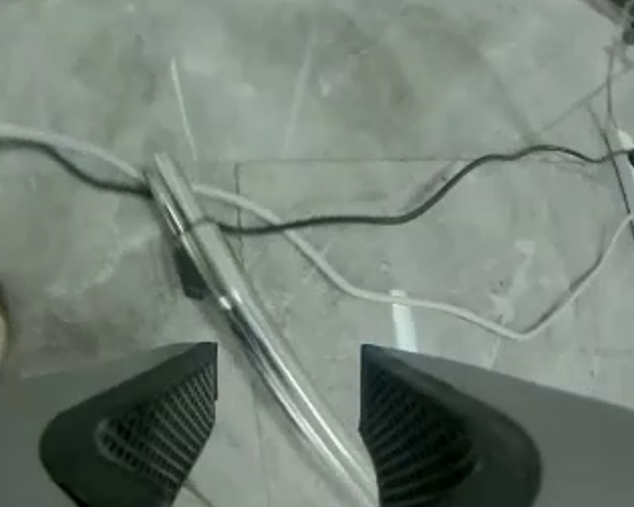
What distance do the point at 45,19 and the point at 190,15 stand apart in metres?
0.227

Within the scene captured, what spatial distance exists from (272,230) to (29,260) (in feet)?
0.780

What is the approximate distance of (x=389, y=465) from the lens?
102 mm

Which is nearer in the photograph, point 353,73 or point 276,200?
point 276,200

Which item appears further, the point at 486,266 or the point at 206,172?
the point at 486,266

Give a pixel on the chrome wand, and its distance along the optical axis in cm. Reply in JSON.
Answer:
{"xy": [238, 302], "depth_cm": 23.1}

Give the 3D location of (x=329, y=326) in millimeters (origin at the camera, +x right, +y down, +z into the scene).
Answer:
(11, 67, 278)

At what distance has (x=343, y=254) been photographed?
0.293m

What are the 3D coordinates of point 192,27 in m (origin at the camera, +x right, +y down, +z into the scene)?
(-0.159, -0.288, 0.301)

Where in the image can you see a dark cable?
(441, 190)

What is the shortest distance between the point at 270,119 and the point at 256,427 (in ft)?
0.984

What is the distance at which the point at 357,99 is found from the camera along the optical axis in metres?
0.334

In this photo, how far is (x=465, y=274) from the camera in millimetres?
320

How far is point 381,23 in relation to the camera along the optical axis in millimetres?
377

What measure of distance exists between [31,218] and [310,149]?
29.7cm

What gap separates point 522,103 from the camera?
41.3cm

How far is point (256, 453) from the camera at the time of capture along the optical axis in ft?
0.805

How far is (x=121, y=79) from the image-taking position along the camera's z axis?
26.7 cm
